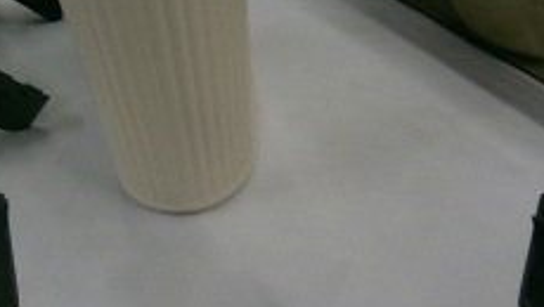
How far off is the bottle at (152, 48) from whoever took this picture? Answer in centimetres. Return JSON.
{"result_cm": 14.2}
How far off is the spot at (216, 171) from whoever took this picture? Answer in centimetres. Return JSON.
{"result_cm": 18.2}
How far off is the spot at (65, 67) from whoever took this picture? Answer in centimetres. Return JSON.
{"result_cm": 24.7}
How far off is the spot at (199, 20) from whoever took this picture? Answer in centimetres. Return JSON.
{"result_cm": 14.2}
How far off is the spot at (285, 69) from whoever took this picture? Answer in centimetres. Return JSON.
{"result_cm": 24.4}
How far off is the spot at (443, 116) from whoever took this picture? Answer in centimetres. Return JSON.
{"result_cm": 22.4}
